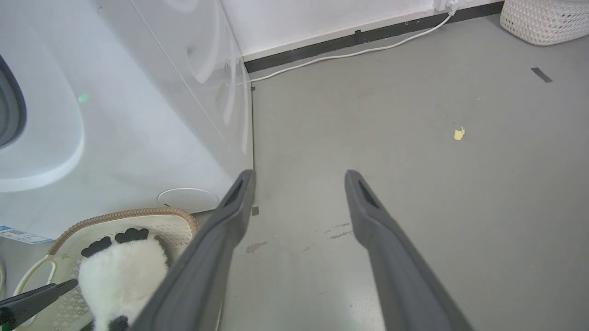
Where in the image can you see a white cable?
(345, 55)

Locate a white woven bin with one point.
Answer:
(543, 20)

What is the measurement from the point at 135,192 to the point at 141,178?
54 millimetres

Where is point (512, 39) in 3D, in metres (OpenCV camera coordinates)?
(0.684, -0.379, 0.663)

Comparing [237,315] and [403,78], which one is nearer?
[237,315]

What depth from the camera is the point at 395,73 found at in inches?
26.52

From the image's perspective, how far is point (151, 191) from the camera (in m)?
0.402

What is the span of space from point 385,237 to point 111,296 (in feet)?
1.513

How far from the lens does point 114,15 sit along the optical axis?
0.631 ft

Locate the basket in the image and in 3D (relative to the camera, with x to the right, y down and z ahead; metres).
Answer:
(124, 213), at (-0.291, 0.090, 0.385)

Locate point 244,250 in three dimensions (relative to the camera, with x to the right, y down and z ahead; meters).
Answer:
(-0.100, 0.184, 0.465)

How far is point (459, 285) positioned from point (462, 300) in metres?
0.023

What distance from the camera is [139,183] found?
0.378 m

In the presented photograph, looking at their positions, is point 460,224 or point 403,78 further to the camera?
point 403,78

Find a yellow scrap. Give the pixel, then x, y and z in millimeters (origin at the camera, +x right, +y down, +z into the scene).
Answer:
[458, 134], at (392, -66, 523)

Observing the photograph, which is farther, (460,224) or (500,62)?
(500,62)

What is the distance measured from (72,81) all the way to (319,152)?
1.500 feet

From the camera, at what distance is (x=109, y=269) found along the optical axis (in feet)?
1.178

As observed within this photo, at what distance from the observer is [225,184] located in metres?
0.416

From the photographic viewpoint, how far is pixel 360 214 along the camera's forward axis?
0.086 metres

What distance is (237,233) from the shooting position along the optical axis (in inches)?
3.35
